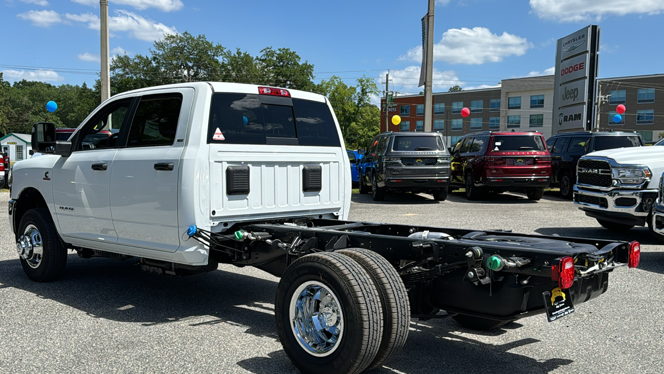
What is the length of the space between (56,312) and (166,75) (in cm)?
7757

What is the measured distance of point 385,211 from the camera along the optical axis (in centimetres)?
1492

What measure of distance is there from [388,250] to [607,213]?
7.24 metres

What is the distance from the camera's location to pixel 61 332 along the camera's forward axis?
5.03 metres

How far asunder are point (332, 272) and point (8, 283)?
4.66 m

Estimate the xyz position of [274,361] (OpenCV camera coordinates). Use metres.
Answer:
(-0.41, 1.24, 4.36)

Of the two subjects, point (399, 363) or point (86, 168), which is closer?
point (399, 363)

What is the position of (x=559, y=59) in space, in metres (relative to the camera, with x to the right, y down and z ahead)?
(9.54, -5.35, 25.91)

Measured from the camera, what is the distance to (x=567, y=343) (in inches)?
191

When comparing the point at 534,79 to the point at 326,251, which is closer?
the point at 326,251

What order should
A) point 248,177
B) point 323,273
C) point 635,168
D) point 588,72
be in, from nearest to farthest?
point 323,273
point 248,177
point 635,168
point 588,72

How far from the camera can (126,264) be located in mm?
8069

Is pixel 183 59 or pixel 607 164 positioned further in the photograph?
pixel 183 59

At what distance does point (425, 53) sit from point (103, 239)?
1828 cm

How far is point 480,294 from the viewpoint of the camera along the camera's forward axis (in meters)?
3.92

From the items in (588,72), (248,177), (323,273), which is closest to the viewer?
(323,273)

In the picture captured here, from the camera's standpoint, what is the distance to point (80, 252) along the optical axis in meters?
6.60

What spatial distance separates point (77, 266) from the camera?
787 centimetres

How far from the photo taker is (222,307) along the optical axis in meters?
5.85

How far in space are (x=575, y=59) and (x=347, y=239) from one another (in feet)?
73.0

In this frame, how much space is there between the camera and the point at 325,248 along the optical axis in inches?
183

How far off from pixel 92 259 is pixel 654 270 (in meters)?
7.42

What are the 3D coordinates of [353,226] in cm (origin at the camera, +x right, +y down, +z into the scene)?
(20, 36, 551)
